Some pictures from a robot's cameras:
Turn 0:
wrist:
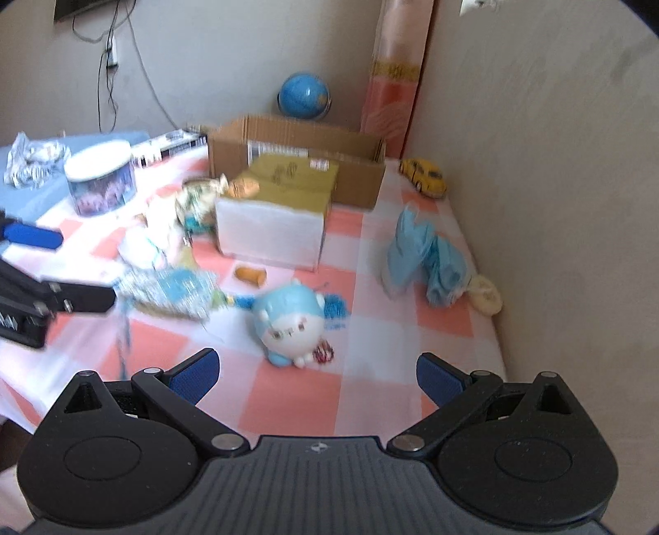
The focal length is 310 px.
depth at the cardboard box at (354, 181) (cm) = 35.2
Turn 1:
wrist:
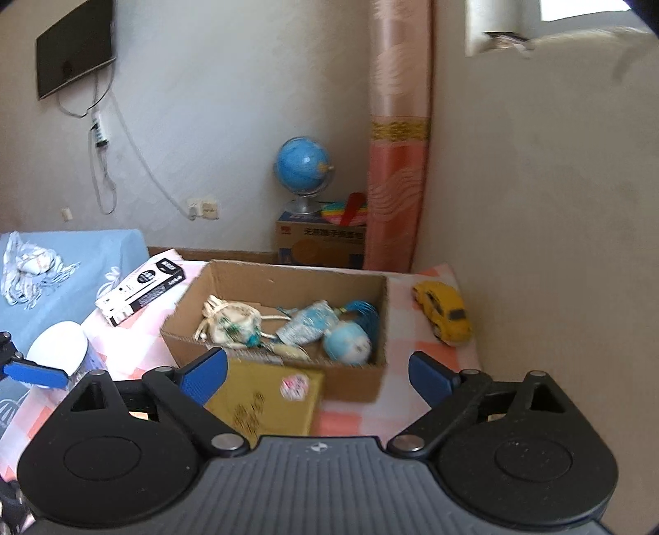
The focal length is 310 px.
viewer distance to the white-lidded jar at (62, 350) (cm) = 25.0
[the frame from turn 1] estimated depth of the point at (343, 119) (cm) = 105.0
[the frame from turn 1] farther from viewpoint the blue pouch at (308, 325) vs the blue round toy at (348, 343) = blue pouch
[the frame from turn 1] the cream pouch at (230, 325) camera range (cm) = 32.6
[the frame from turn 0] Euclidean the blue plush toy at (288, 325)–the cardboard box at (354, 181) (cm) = 23.3
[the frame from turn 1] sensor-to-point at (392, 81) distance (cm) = 60.5
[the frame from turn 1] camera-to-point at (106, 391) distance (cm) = 6.6
